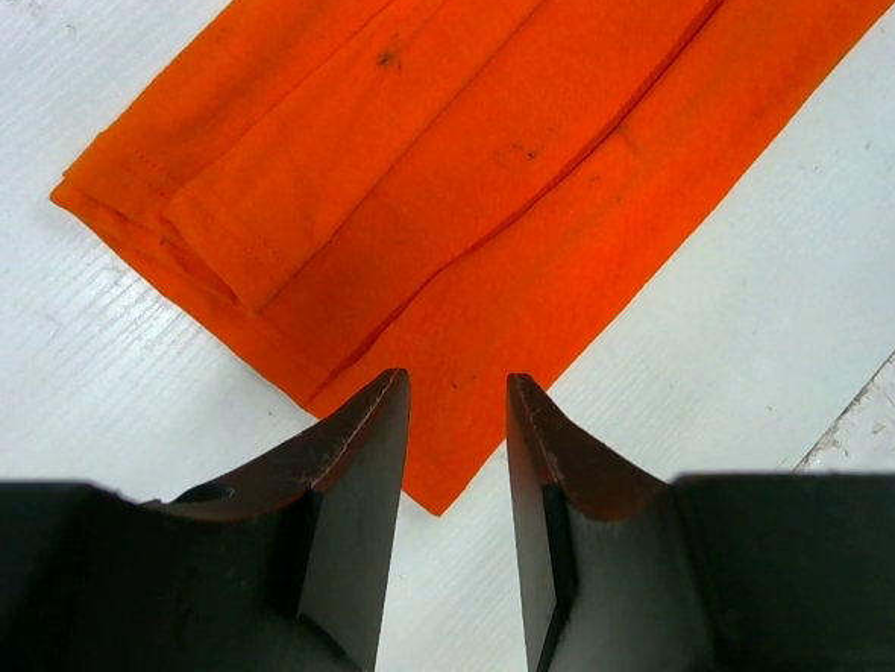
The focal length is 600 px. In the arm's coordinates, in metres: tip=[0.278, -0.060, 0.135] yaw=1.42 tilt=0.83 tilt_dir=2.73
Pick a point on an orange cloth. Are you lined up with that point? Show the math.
Orange cloth: at (422, 160)
Spot straight below the gripper: (396, 334)
Gap right in the image ≈ 0.011 m
Gap up in the image ≈ 0.073 m
Image right, in the arm's axes = (cos(yaw), sin(yaw)) = (cos(1.42), sin(1.42)) = (0.150, 0.989)
Image up, in the arm's axes = (-sin(yaw), cos(yaw)) = (-0.989, 0.150)
Move = gap right × image right + gap up × image up = 0.011 × (0.150, 0.989) + 0.073 × (-0.989, 0.150) = (-0.071, 0.022) m
Goal = tip + move = (0.278, -0.060) + (-0.071, 0.022) = (0.207, -0.038) m
Distance to move = √((-0.071)² + 0.022²) = 0.074 m
Lined up (within 0.02 m)? 0.074 ≥ 0.02, so no
